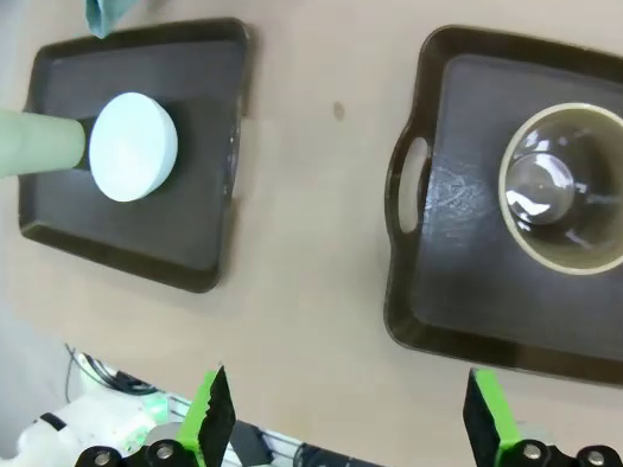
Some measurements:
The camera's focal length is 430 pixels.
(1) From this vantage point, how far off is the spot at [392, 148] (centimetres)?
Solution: Roughly 38 centimetres
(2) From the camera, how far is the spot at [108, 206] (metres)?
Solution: Roughly 0.51 metres
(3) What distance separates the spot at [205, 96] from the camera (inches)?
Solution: Roughly 17 inches
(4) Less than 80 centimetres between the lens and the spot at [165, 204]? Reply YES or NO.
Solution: YES
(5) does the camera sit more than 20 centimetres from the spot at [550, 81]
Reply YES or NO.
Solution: YES
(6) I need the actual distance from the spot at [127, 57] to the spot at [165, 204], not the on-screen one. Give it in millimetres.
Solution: Roughly 197 millimetres
